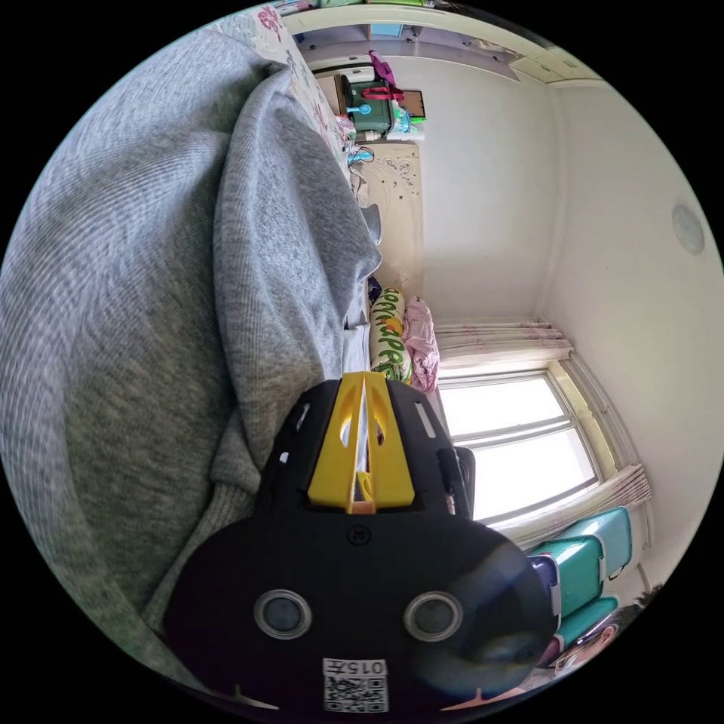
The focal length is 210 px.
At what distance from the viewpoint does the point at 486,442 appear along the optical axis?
1772 millimetres

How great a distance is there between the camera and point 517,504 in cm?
131.4

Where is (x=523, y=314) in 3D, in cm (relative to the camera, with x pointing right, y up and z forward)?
(238.4, 82.4, 259.9)

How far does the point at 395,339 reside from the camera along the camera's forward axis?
1581 millimetres

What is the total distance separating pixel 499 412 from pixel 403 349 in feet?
4.48

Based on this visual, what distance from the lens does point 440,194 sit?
1.68 m

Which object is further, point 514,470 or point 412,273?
point 412,273

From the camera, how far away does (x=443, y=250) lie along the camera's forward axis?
2.10 metres

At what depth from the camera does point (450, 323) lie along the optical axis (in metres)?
2.54

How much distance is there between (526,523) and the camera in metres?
0.90

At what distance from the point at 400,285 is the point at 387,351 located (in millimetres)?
1259

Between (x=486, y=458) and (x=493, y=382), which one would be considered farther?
(x=493, y=382)

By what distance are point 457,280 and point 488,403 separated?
150.7 centimetres

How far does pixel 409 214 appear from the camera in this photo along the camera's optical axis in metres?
1.82

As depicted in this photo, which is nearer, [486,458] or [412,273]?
[486,458]

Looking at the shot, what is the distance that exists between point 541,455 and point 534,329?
1624mm

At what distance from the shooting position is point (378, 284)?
2120 millimetres

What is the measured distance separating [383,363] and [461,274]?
1706 mm

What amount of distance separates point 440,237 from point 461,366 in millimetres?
1458

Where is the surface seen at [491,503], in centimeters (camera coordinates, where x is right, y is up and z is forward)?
(107.6, -112.3, 139.3)

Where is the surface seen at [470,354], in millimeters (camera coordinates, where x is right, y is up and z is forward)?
(1157, 171, 2125)
